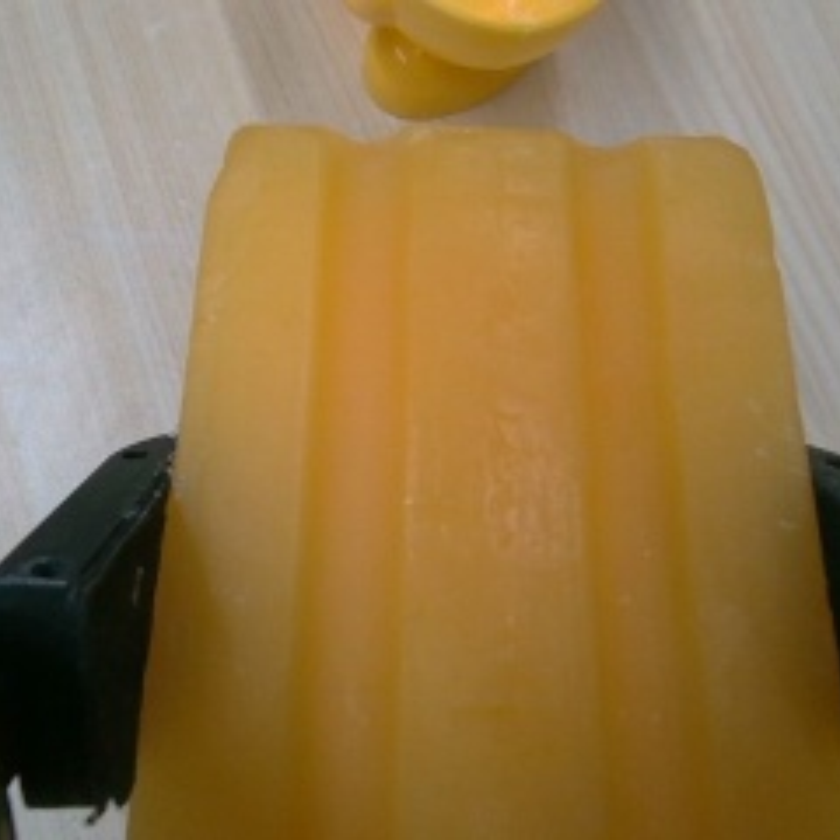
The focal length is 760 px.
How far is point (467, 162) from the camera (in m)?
0.090
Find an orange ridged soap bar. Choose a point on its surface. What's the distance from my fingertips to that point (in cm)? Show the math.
Where the fingertips would meet: pixel (457, 463), depth ~ 11.2 cm
Orange ridged soap bar: pixel (495, 642), depth ~ 7.4 cm
Forward = object depth - fingertip depth = 7.4 - 11.2 = -3.8 cm
Right of the fingertips ~ 0.1 cm
Down from the fingertips ~ 1.5 cm
Straight-line distance = sqrt(forward**2 + right**2 + down**2) = sqrt((-3.8)**2 + 0.1**2 + 1.5**2) = 4.1 cm
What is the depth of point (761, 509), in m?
0.078
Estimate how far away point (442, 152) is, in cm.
9.0
